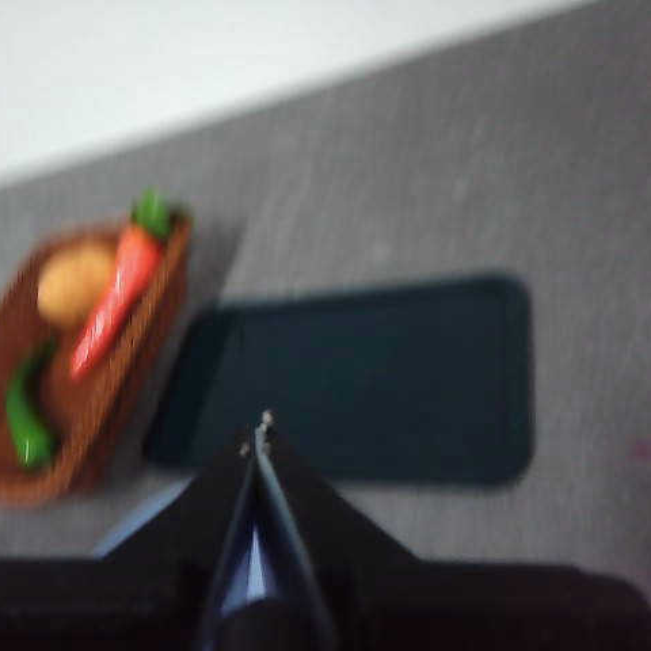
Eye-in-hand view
fingertips → the pepper seen at column 26, row 414 (inches) = 16.6
